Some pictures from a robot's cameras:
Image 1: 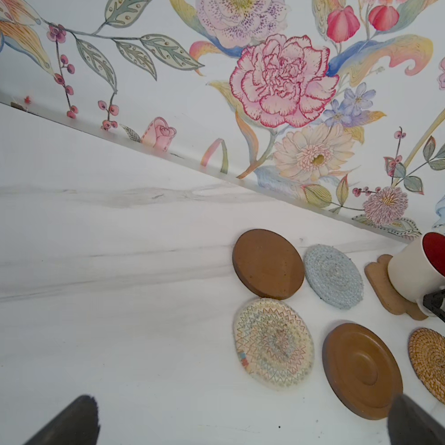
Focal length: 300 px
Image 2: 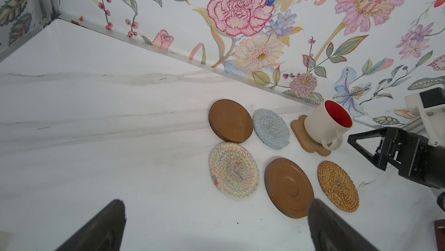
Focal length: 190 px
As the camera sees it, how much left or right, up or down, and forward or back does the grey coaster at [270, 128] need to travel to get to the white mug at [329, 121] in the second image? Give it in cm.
12.9 centimeters right / 1.8 centimeters up / 2.6 centimeters back.
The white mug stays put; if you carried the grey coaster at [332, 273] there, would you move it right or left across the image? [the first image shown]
Right.
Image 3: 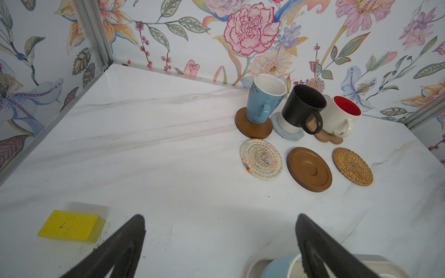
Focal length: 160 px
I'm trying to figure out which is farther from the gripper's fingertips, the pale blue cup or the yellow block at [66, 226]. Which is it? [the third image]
The pale blue cup.
